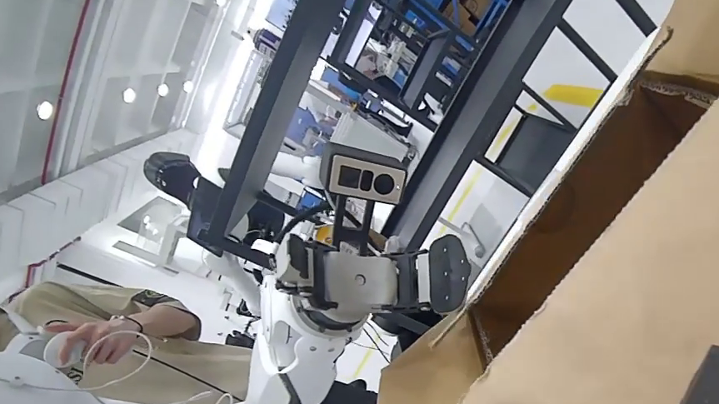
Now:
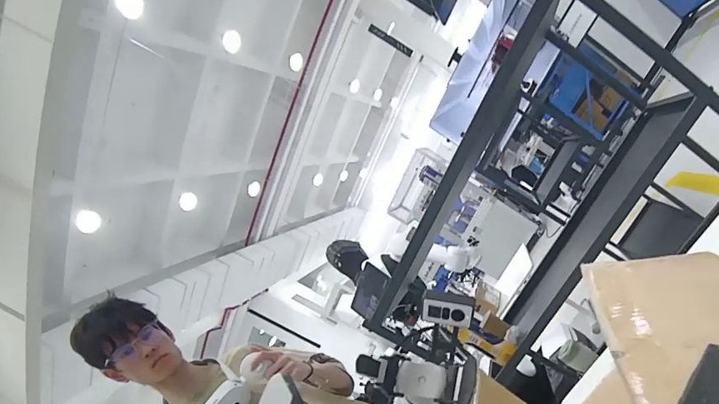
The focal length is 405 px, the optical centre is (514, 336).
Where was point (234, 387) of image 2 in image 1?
[33, 340]
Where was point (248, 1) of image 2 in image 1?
out of view
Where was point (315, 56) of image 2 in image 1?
out of view
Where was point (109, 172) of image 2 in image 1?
out of view
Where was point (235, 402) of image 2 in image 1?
[38, 356]
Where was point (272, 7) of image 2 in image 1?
out of view
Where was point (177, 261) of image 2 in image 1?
out of view
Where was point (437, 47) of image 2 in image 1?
out of view
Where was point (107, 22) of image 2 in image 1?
out of view
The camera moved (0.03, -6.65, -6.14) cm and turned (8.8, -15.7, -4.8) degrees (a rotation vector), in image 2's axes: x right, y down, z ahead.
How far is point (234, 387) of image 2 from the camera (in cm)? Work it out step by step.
Match in image 1: (33, 340)
Lens distortion: too large to triangulate
Depth: about 94.7 cm
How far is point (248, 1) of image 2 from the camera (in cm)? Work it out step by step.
Match in image 1: out of view, so can't triangulate
Depth: about 358.3 cm
